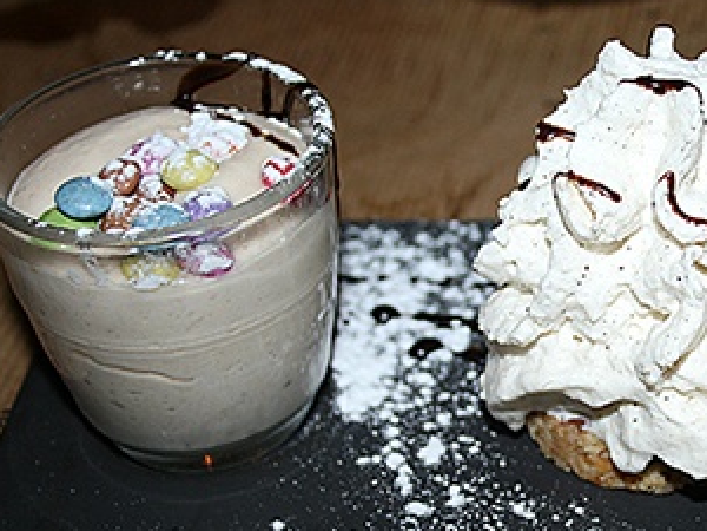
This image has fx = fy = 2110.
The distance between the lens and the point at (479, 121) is 23.5 inches.
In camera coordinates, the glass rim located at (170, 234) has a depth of 16.0 inches.
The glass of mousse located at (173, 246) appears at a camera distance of 16.1 inches.
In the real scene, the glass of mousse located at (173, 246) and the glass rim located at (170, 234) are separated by 0.1 inches, point to point.
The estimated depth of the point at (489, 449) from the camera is 17.6 inches.
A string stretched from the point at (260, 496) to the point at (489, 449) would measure 1.9 inches.
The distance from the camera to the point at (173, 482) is 17.5 inches.
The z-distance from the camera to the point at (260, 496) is 17.3 inches.
